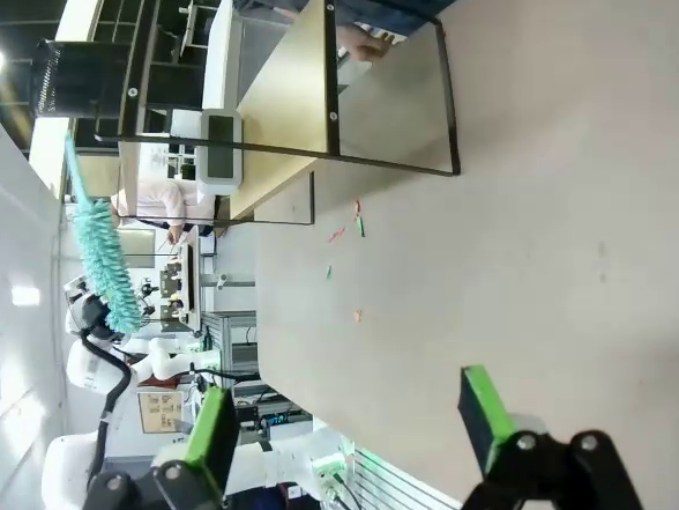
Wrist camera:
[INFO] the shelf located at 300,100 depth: 50.4 centimetres
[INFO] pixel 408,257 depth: 65.1 centimetres
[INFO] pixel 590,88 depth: 32.5 centimetres
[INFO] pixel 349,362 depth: 86.9 centimetres
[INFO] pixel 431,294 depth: 59.3 centimetres
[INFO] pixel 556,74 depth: 36.4 centimetres
